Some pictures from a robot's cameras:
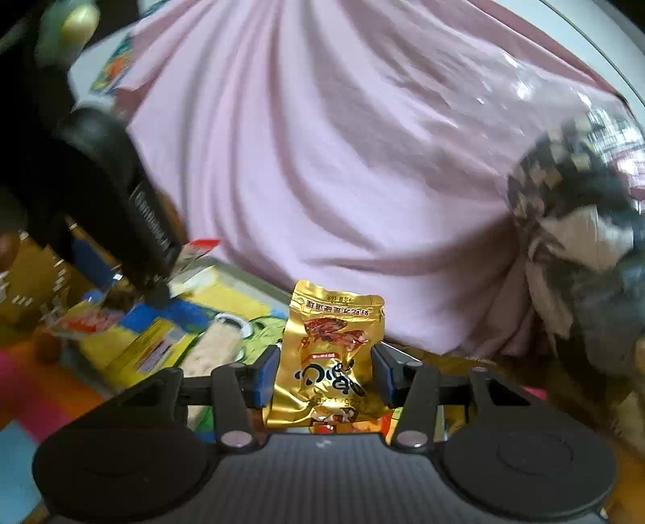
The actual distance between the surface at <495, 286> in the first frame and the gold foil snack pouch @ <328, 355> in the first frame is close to 46 centimetres.
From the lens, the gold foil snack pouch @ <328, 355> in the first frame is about 14 centimetres away.
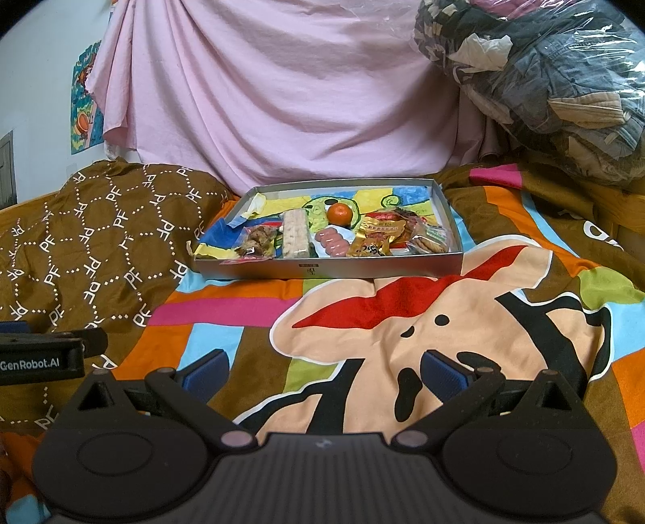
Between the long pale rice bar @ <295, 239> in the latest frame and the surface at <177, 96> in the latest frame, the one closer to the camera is the long pale rice bar @ <295, 239> in the latest frame.
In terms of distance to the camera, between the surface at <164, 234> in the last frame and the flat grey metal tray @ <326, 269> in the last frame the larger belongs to the surface at <164, 234> in the last frame.
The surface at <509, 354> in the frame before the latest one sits 42 centimetres from the camera.
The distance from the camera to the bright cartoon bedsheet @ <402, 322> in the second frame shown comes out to 29 centimetres.
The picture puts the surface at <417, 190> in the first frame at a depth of 48 centimetres.
